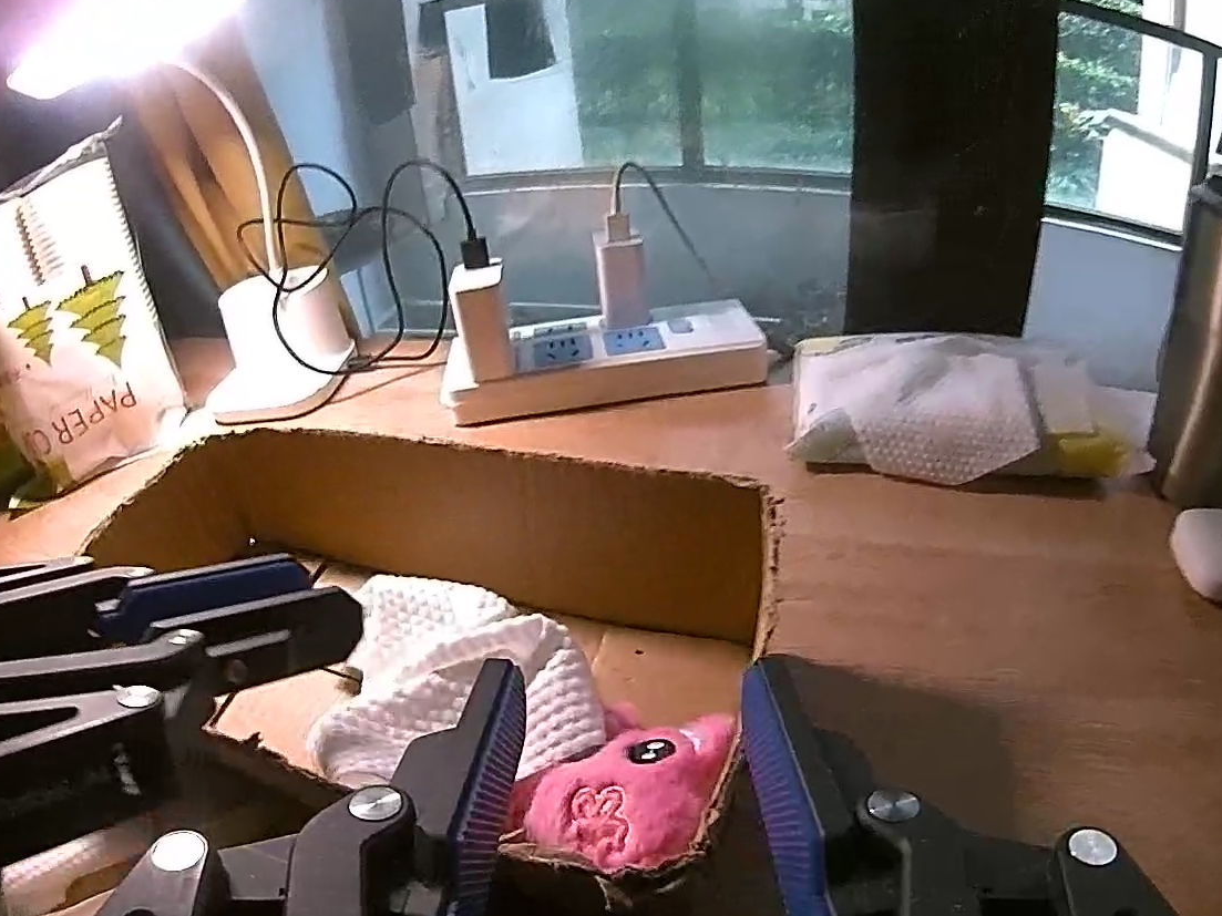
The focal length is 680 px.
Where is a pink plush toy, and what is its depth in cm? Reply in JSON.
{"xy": [627, 809], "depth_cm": 14.5}
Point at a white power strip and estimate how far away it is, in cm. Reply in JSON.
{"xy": [572, 363], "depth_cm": 38.2}
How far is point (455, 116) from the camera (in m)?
0.484
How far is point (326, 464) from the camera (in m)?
0.267
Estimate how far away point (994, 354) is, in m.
0.322
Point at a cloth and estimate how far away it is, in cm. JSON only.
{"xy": [423, 649], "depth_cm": 19.5}
